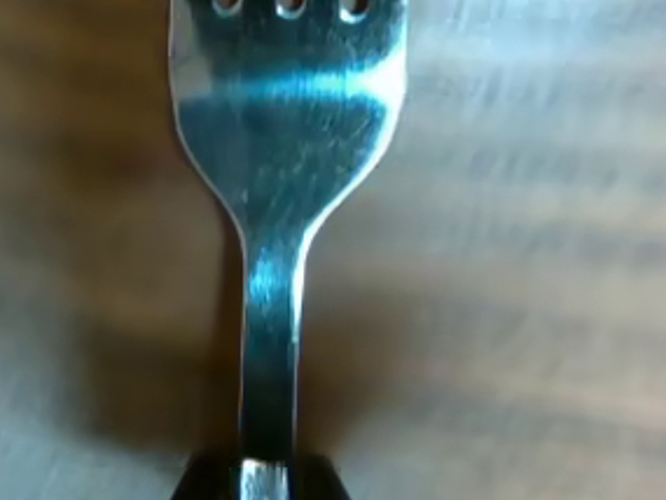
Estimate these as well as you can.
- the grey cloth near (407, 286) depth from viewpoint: Grey cloth not found.
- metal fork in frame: Yes.
